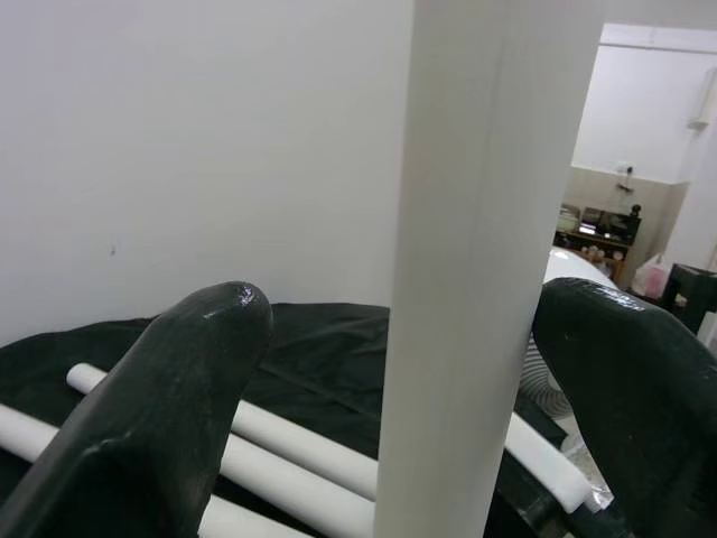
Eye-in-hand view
- How far away does point [215, 367] sit from the point where this was shot? Report lengths in inches.
= 2.8
- What's the camera's distance to point [536, 276]? Report lengths in inches.
= 3.3
- What's the distance between point [474, 156] and point [253, 356]? Report lengths in inches.
= 2.2
